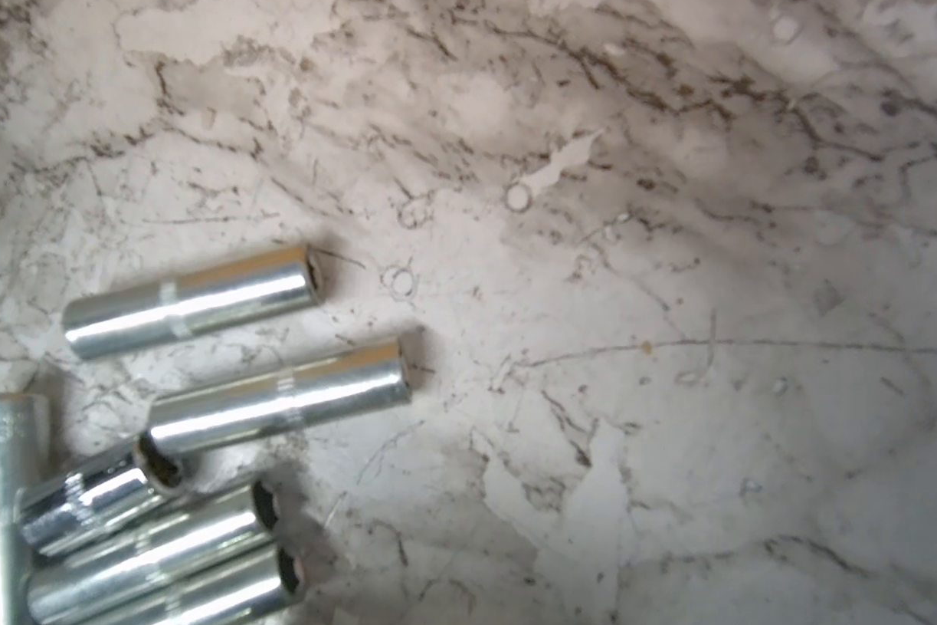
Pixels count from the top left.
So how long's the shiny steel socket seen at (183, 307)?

5.2 cm

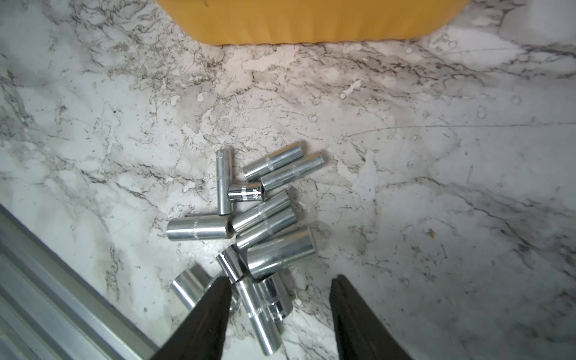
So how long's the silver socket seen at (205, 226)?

4.8 cm

